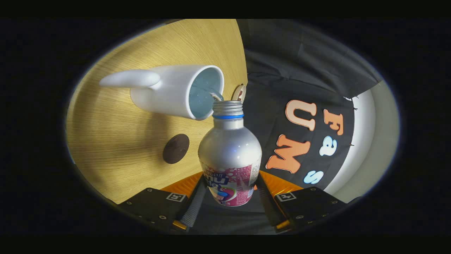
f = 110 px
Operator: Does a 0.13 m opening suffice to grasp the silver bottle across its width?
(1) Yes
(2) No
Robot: (1)
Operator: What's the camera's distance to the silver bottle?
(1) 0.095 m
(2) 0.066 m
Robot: (1)
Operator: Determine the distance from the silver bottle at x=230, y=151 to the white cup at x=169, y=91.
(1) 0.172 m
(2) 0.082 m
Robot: (2)
